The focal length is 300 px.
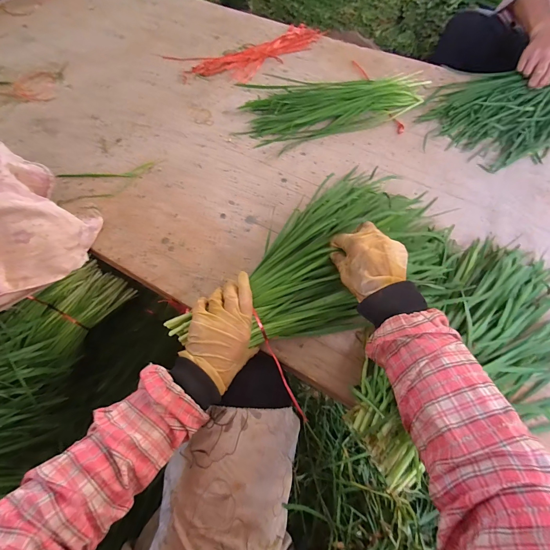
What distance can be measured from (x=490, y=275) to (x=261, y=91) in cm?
67.2

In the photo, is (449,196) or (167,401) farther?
(449,196)

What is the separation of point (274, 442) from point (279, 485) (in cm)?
6.2

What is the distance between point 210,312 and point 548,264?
1.940ft

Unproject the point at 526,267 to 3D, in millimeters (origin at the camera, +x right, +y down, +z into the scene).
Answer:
(430, -12, 515)

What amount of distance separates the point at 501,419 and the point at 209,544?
34.9 centimetres

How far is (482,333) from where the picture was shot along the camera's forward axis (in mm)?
438

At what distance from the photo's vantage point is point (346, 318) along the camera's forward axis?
46.5cm

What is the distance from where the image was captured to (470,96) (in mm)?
713

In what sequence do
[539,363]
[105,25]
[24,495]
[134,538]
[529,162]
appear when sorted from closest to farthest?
1. [24,495]
2. [539,363]
3. [134,538]
4. [529,162]
5. [105,25]

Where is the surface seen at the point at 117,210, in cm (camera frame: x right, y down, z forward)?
(-31.1, -12.8, 59.3)

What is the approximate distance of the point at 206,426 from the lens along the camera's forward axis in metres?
0.398

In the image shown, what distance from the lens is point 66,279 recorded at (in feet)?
1.826

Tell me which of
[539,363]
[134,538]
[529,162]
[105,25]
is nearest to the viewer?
[539,363]

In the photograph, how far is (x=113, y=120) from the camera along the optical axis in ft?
2.367

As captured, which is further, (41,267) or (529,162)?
(529,162)

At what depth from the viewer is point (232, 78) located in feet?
2.610

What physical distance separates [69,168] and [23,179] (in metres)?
0.142

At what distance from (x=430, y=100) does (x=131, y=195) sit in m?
0.736

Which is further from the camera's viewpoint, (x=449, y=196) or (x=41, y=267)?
(x=449, y=196)

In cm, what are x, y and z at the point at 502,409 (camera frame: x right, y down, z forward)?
(19.1, 11.3, 25.3)

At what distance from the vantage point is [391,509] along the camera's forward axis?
56.8 cm

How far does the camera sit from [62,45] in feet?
2.866
